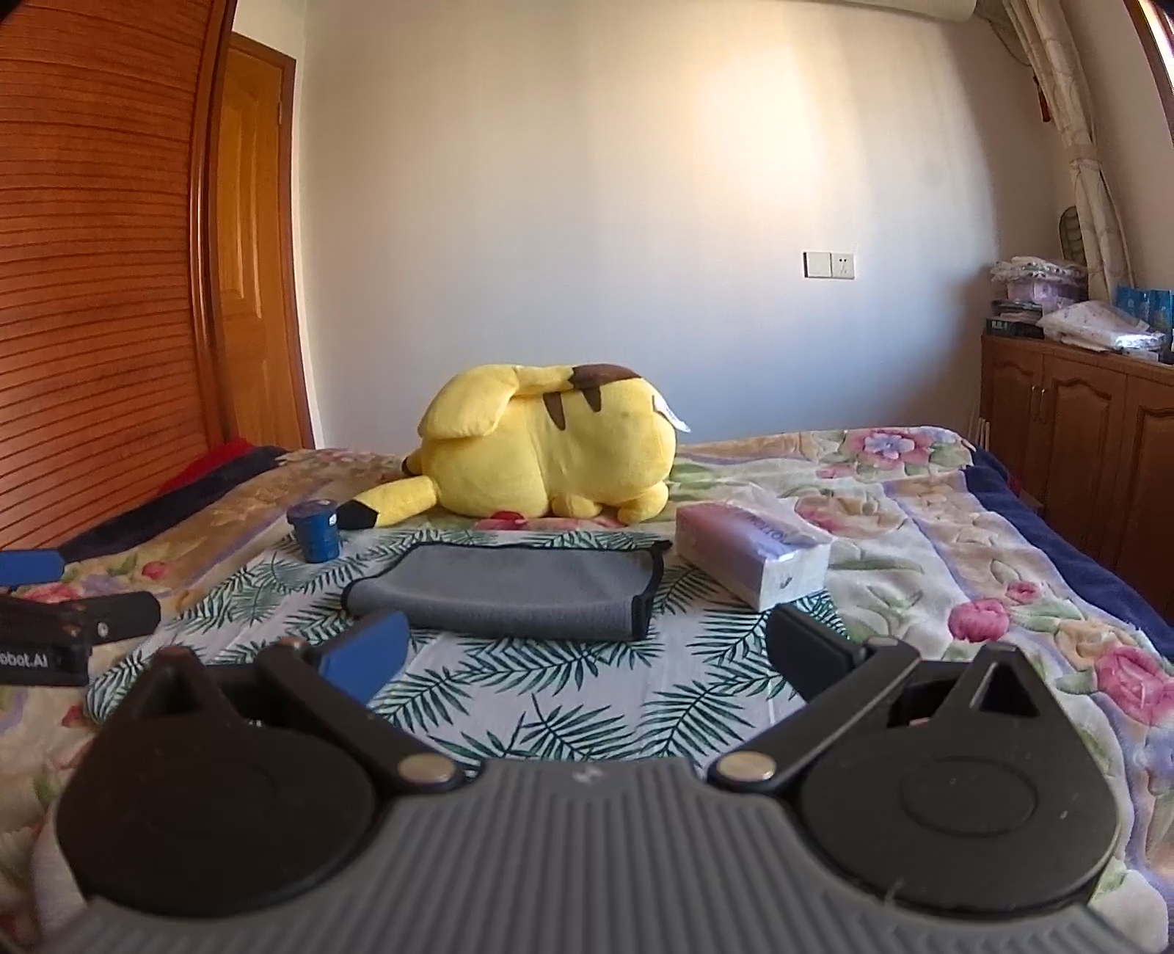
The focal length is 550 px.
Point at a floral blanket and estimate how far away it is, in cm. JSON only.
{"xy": [935, 571], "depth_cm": 51.5}
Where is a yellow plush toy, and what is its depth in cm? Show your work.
Location: (532, 442)
Opposite edges: (511, 365), (513, 510)
Span in pixels = sqrt((513 - 511)^2 + (510 - 365)^2) = 145 px
Actual span: about 20.9 cm
Depth = focal length * actual span / span in pixels = 550 * 20.9 / 145 = 79.3 cm
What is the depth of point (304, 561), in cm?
60.7
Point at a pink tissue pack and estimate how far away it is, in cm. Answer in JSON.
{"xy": [764, 555], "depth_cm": 44.8}
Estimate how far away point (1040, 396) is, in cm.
111.4
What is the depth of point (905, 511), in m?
0.68
